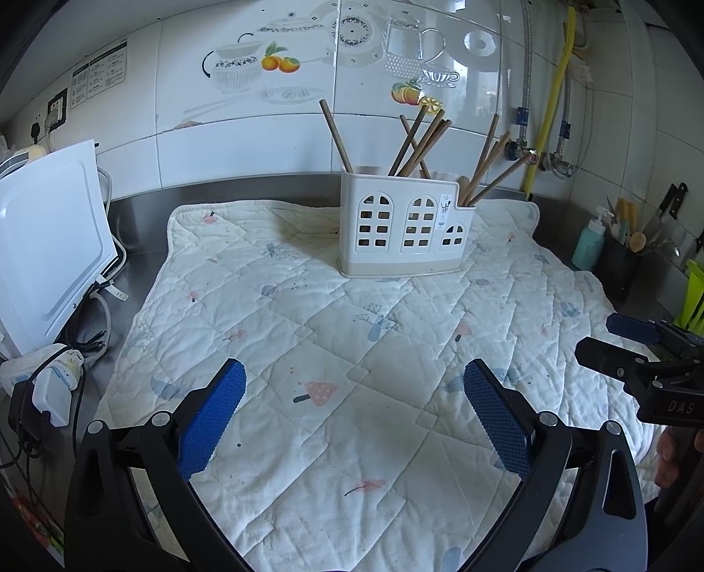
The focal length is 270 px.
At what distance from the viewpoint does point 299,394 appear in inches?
8.47

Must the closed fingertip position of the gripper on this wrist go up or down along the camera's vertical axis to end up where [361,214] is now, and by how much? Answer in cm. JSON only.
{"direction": "up", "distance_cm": 12.2}

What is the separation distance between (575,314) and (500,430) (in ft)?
1.260

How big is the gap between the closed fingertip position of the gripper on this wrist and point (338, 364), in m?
0.124

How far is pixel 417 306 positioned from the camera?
0.327 metres

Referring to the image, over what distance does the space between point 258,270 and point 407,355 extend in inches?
9.44

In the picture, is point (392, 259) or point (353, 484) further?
point (392, 259)

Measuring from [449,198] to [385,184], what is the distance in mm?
93

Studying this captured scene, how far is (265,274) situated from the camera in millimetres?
365

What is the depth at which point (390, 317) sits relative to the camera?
30.7 centimetres

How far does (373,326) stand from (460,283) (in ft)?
0.548

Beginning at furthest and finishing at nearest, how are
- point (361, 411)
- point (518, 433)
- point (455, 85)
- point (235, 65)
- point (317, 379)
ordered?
1. point (455, 85)
2. point (235, 65)
3. point (317, 379)
4. point (361, 411)
5. point (518, 433)

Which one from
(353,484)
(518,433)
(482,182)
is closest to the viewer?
(518,433)

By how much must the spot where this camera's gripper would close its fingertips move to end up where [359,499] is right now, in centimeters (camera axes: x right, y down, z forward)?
(0.4, 11.2, 1.3)

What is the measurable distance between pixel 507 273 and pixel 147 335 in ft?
1.777

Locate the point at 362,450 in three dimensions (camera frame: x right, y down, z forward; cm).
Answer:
(0.6, 12.5, 17.6)

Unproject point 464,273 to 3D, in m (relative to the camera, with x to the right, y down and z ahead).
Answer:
(0.174, -0.018, 0.404)

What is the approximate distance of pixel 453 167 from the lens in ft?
1.588

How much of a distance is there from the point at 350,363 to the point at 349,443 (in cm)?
8.3

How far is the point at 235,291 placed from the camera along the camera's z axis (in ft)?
1.082

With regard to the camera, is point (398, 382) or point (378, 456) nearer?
point (378, 456)

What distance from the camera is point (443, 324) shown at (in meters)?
0.301

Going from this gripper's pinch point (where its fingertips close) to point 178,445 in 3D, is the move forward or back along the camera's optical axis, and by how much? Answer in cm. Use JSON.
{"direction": "back", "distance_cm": 7.5}

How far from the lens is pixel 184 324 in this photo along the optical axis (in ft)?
0.884

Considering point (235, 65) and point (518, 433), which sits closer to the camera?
point (518, 433)

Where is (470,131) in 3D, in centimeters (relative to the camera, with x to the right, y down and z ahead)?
(23.1, -30.7, 44.5)

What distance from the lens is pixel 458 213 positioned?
352mm
